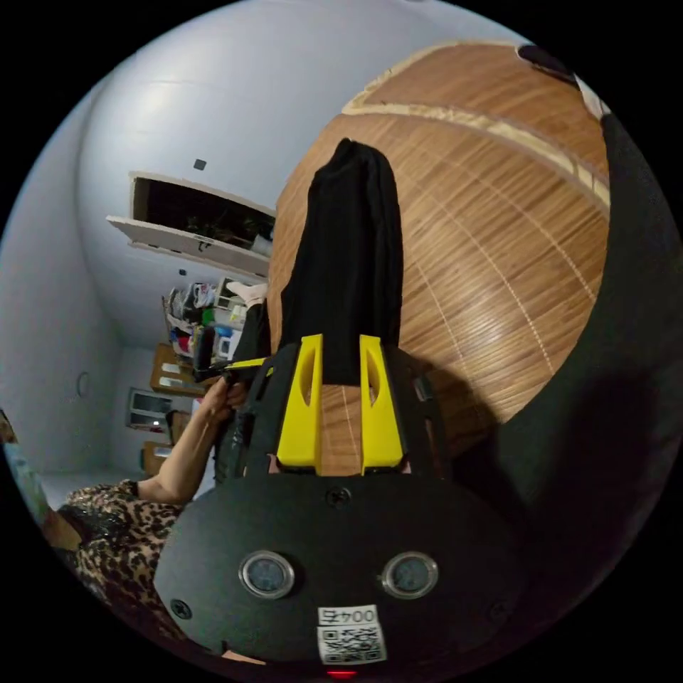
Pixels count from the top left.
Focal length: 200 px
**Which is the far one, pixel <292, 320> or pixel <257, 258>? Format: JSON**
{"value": "pixel <257, 258>"}

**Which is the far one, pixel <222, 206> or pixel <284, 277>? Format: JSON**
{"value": "pixel <222, 206>"}

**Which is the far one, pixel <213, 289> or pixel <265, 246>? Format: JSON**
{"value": "pixel <265, 246>"}

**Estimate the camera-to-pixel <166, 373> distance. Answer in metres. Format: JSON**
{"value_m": 3.36}

